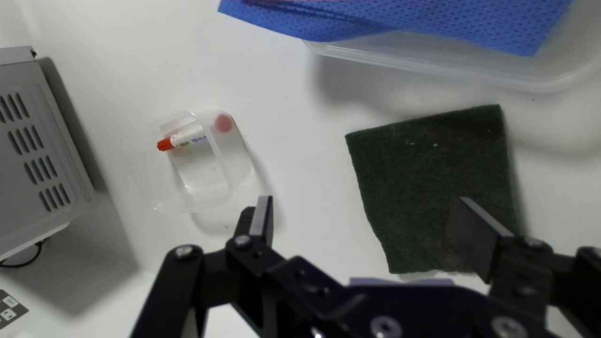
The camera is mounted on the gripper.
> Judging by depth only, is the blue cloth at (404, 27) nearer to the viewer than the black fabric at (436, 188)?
Yes
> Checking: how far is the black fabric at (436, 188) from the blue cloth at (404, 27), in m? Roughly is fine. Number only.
0.13
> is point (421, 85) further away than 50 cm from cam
No
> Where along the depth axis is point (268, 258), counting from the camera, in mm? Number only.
106
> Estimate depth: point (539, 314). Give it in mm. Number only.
82
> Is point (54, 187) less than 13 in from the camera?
No
